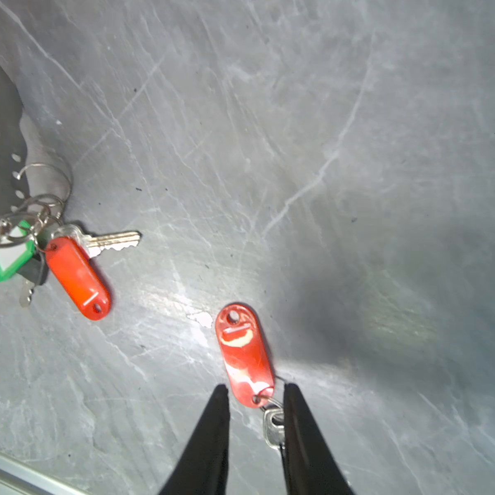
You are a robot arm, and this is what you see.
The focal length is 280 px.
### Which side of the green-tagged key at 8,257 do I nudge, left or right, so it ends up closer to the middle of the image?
left

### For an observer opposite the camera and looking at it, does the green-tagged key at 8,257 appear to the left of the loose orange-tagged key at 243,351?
no

